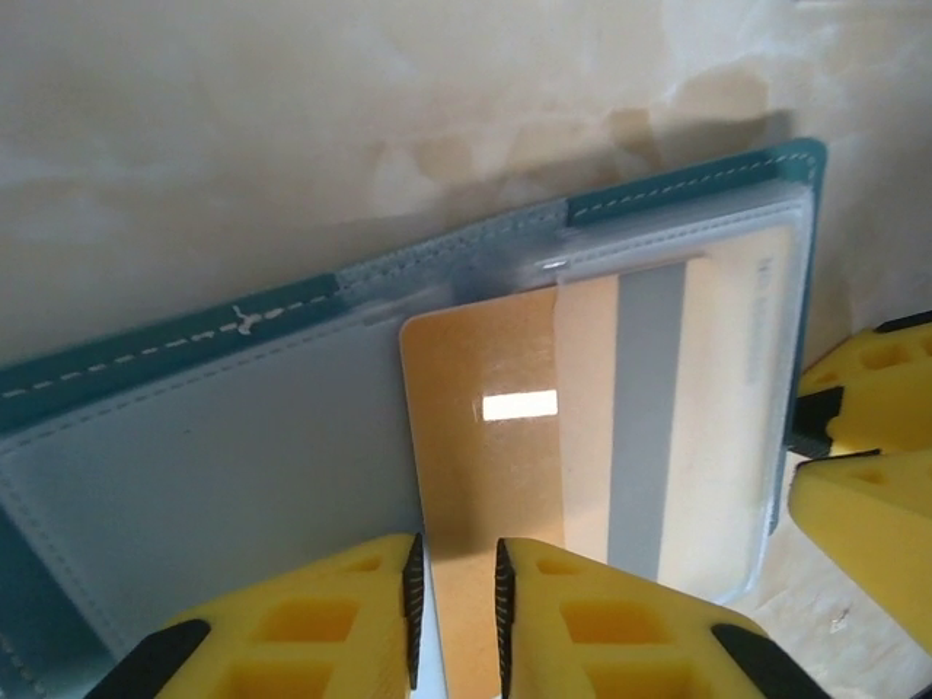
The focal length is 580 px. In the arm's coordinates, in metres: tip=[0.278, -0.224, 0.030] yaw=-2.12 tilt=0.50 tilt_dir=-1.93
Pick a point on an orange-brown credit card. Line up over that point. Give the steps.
Orange-brown credit card: pixel (488, 437)
Going straight down, the gripper lands at: (448, 546)
Gap right in the image: about 0.006 m
Gap up in the image: about 0.020 m
Image right, in the arm's axes = (cos(yaw), sin(yaw)) = (cos(-2.12), sin(-2.12)) = (-0.522, -0.853)
Image up, in the arm's axes = (-sin(yaw), cos(yaw)) = (0.853, -0.522)
Move = gap right * image right + gap up * image up = 0.006 * (-0.522, -0.853) + 0.020 * (0.853, -0.522) = (0.014, -0.016) m
Target = tip + move = (0.278, -0.224) + (0.014, -0.016) = (0.292, -0.240) m
Distance to move = sqrt(0.014^2 + (-0.016)^2) = 0.021 m
Lined up to begin with (within 0.02 m)? 0.021 >= 0.02, so no
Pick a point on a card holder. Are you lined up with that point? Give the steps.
Card holder: pixel (219, 437)
Going straight down, the gripper lands at: (448, 546)
Gap right in the image: about -0.032 m
Gap up in the image: about 0.026 m
Image right, in the arm's axes = (cos(yaw), sin(yaw)) = (cos(-2.12), sin(-2.12)) = (-0.522, -0.853)
Image up, in the arm's axes = (-sin(yaw), cos(yaw)) = (0.853, -0.522)
Move = gap right * image right + gap up * image up = -0.032 * (-0.522, -0.853) + 0.026 * (0.853, -0.522) = (0.039, 0.014) m
Target = tip + move = (0.278, -0.224) + (0.039, 0.014) = (0.317, -0.210) m
Distance to move = sqrt(0.039^2 + 0.014^2) = 0.041 m
Lined up (within 0.02 m)? 0.041 >= 0.02, so no
